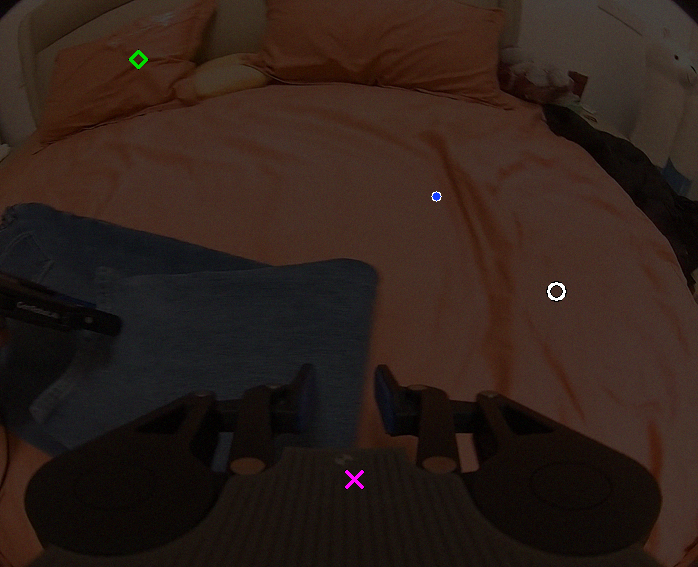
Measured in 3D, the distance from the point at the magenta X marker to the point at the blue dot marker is 37.1 cm.
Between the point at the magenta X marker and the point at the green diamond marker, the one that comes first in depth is the point at the magenta X marker.
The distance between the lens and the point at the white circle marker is 27.7 cm.
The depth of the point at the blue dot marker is 37.4 cm.
